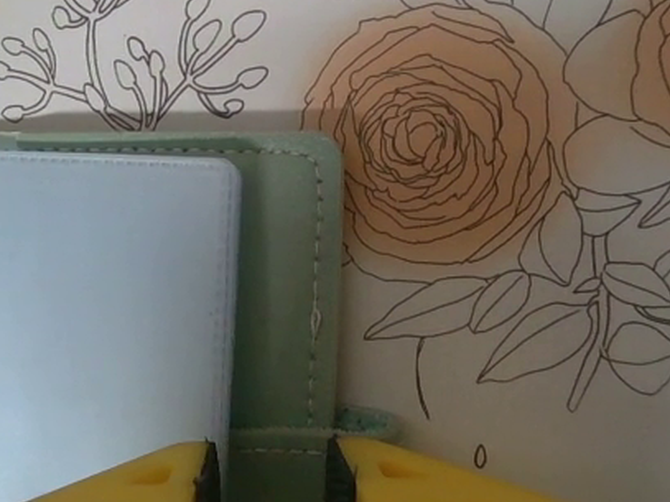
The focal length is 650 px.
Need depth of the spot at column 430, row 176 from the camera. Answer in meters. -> 0.096
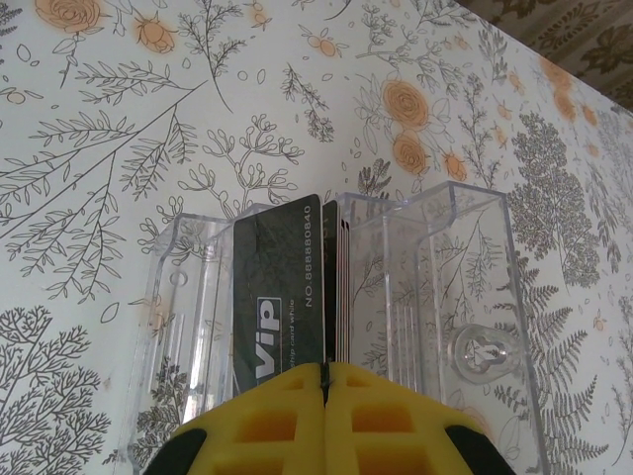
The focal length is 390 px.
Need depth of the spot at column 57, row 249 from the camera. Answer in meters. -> 0.152
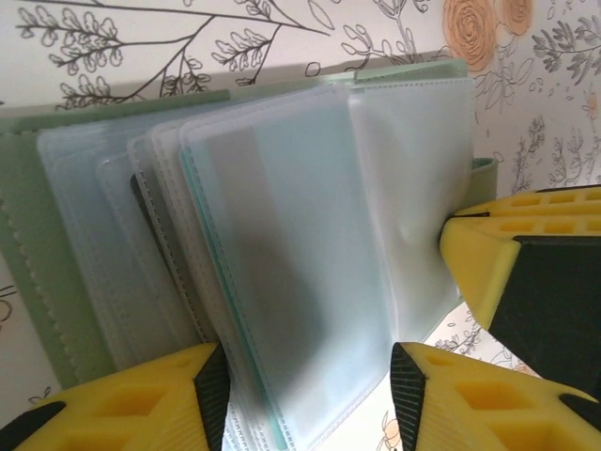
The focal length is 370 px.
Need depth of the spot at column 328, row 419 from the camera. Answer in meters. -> 0.117
